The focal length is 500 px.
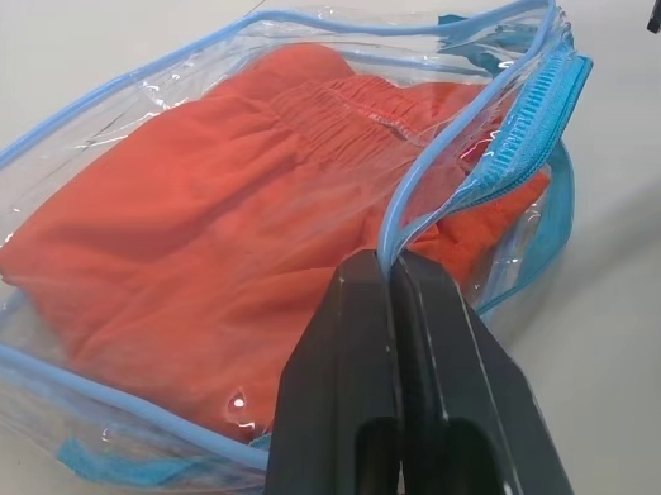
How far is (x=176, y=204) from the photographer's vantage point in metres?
0.17

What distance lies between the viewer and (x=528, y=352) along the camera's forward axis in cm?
16.9

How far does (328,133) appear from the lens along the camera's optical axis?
0.631 ft

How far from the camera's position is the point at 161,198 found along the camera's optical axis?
0.577 ft

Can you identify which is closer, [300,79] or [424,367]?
[424,367]

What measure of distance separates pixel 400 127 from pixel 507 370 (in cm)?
13.6

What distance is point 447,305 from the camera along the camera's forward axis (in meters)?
0.07

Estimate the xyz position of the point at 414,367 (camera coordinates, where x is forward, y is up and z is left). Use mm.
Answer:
(65, -16, -11)

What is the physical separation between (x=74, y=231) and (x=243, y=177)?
60mm

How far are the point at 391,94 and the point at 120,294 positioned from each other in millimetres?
125

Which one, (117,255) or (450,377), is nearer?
(450,377)

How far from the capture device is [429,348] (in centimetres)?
6.4

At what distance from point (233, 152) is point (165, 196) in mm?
32

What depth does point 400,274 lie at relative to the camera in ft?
0.27

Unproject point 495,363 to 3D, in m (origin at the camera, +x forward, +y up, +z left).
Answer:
(0.064, -0.015, -0.021)

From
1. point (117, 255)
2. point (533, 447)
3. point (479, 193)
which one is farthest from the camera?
point (117, 255)

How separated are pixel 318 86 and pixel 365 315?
0.533 ft

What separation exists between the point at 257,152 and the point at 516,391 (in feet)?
0.49

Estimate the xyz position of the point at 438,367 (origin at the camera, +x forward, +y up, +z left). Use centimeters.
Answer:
(6.2, -1.5, -1.3)

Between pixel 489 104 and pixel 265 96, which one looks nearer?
pixel 489 104

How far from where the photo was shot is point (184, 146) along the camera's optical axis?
0.637ft

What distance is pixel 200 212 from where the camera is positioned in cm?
17.3

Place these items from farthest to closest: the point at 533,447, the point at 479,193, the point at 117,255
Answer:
the point at 117,255 → the point at 479,193 → the point at 533,447
